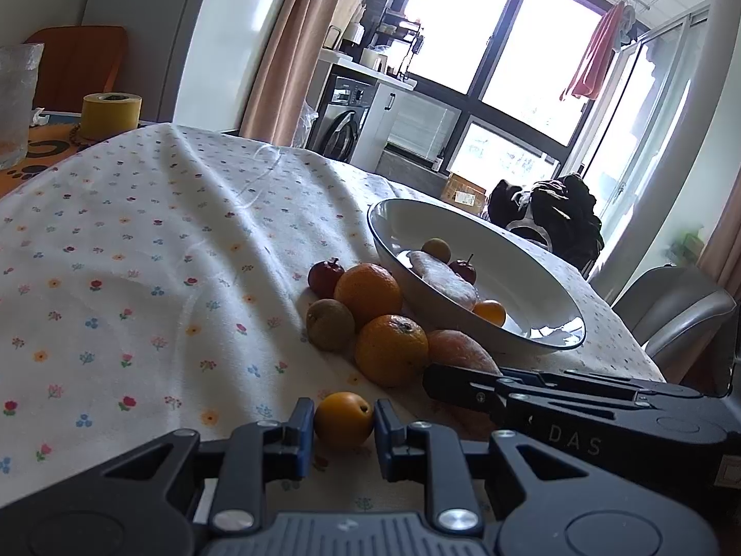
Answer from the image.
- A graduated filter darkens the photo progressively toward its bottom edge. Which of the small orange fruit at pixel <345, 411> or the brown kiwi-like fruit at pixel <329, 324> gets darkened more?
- the small orange fruit
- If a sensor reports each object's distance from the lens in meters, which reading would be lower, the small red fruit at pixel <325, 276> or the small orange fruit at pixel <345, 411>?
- the small orange fruit
